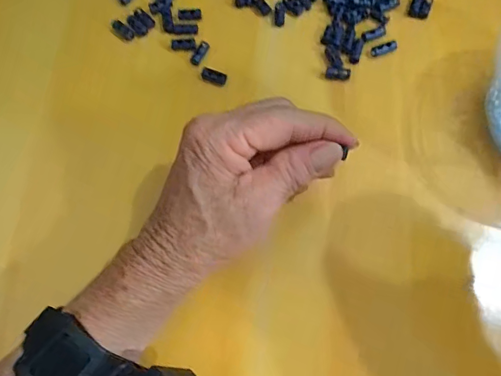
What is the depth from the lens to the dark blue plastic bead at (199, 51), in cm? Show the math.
Edges: (207, 42), (192, 64)
Real size across the view ≈ 2.0 cm
Size in the image = √((207 − 192)² + (64 − 42)²) = 27 px
Focal length ≈ 390 px
Depth = focal length × real size ÷ size in the image = 390 × 2.0 ÷ 27 = 28.9 cm
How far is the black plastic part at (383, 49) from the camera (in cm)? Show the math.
Edges: (370, 53), (397, 44)
Real size across the view ≈ 2.2 cm
Size in the image = √((397 − 370)² + (53 − 44)²) = 28 px
Depth = focal length × real size ÷ size in the image = 390 × 2.2 ÷ 28 = 30.6 cm
